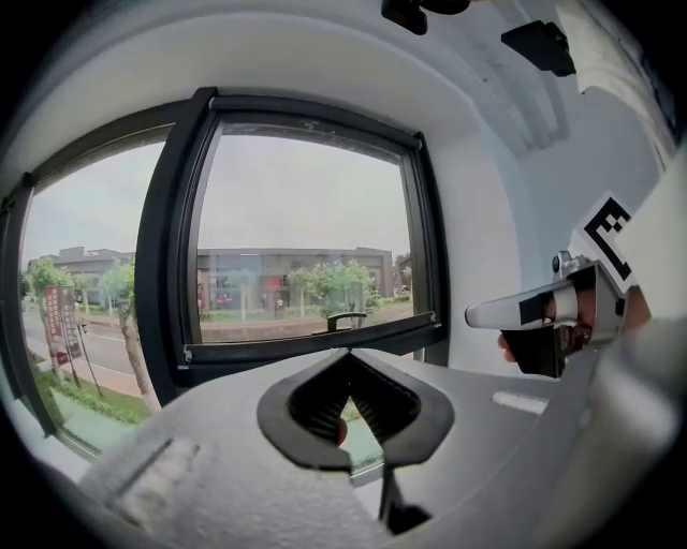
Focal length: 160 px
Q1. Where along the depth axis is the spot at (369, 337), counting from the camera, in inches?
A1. 17.6 in.

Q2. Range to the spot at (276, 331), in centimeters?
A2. Looks like 41.4 cm.

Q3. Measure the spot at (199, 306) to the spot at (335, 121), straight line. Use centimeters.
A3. 72.3 cm

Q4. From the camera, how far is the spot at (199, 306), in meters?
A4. Somewhere near 0.341 m.

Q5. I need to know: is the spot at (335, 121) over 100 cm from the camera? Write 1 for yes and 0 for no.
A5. 0

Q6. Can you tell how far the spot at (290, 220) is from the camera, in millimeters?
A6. I'd estimate 444 mm.

